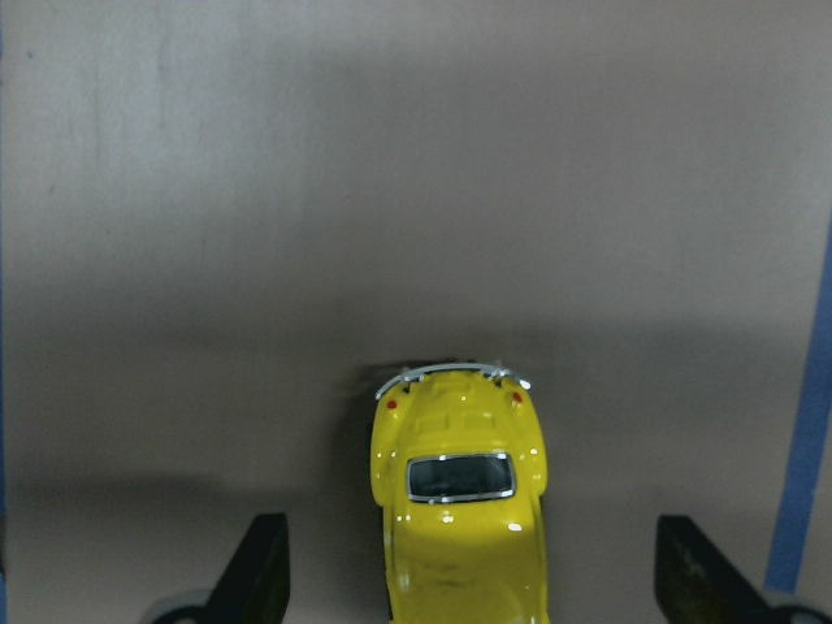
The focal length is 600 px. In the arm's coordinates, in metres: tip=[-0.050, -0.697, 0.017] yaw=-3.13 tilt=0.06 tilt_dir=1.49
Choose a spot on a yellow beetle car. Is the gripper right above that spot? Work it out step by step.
Yellow beetle car: pixel (458, 451)
Where the gripper would land: (466, 530)
Error right in the image ≈ -0.004 m
Error up in the image ≈ 0.028 m
Image right, in the arm's axes = (cos(yaw), sin(yaw)) = (cos(-3.13), sin(-3.13)) = (-1.000, -0.012)
Image up, in the arm's axes = (-sin(yaw), cos(yaw)) = (0.012, -1.000)
Move = error right × image right + error up × image up = -0.004 × (-1.000, -0.012) + 0.028 × (0.012, -1.000) = (0.004, -0.028) m
Goal = tip + move = (-0.050, -0.697) + (0.004, -0.028) = (-0.046, -0.725) m
Distance to move = √(0.004² + (-0.028)²) = 0.028 m
Lined up (within 0.02 m)? 0.028 ≥ 0.02, so no
